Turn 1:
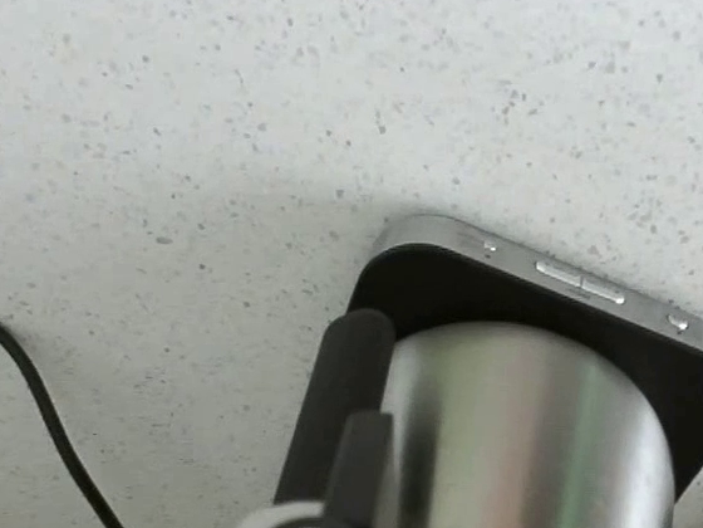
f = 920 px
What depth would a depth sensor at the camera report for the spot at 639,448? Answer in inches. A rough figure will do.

13

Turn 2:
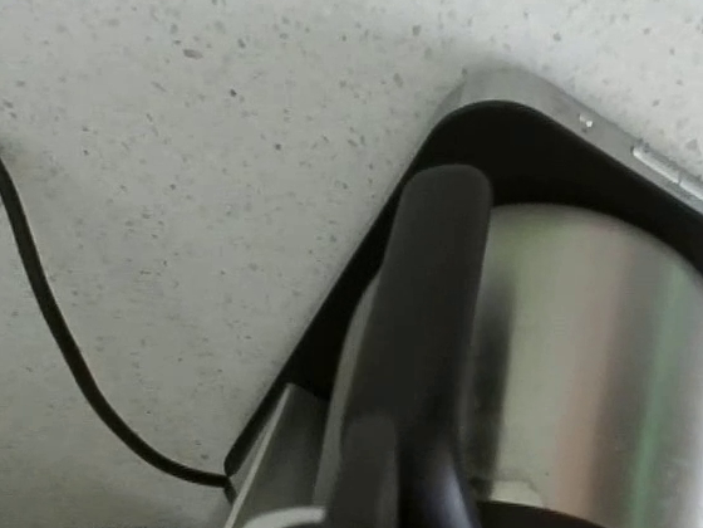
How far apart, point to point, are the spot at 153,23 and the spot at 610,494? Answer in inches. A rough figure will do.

10

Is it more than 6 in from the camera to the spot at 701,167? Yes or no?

yes

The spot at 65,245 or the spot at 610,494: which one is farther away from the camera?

spot at 65,245

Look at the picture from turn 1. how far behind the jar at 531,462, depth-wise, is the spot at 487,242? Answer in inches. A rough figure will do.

3

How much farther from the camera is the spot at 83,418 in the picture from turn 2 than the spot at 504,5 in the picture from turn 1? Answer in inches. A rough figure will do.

7

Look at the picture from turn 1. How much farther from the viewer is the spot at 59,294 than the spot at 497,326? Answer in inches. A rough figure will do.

4

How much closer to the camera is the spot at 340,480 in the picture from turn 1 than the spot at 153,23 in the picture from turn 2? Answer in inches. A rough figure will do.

10

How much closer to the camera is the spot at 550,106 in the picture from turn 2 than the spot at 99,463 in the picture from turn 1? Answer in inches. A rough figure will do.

8

